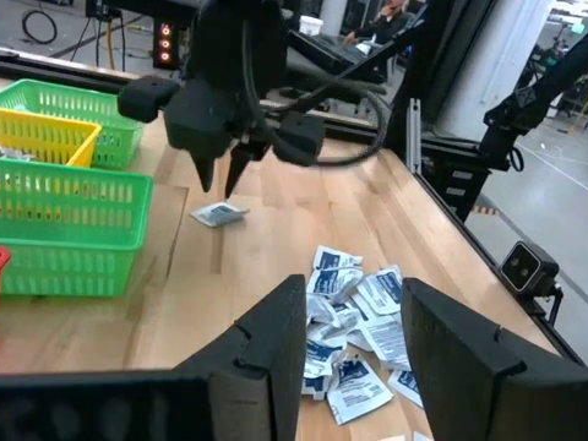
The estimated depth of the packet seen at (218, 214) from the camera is forty-six centimetres.
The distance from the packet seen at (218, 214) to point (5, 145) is twenty-four centimetres.
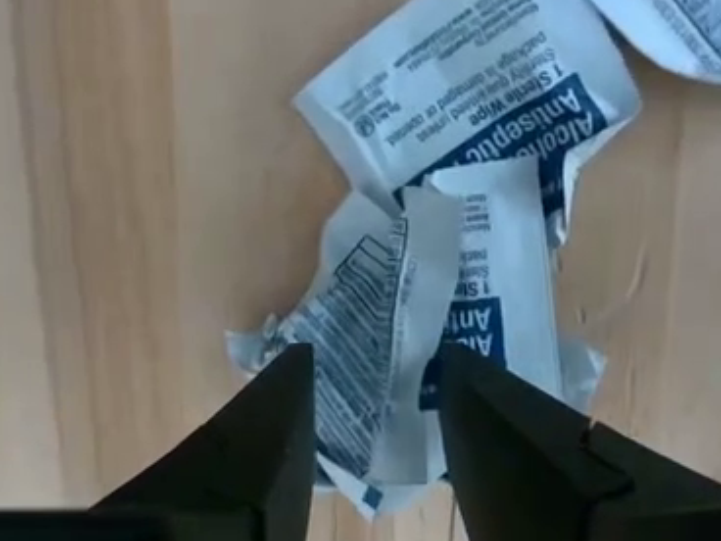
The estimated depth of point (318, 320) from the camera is eleven centimetres.
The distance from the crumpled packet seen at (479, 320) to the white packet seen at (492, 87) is four centimetres.
